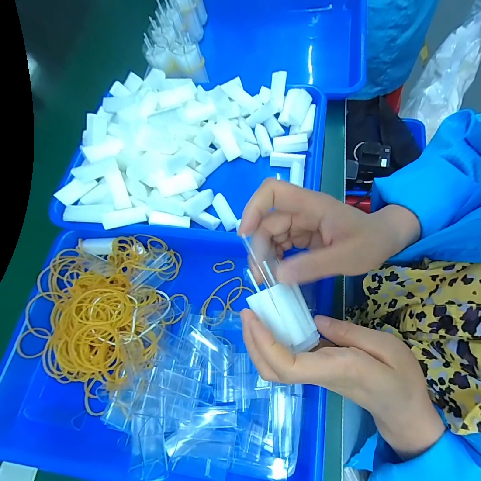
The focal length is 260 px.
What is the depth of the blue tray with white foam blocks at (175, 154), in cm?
33.7
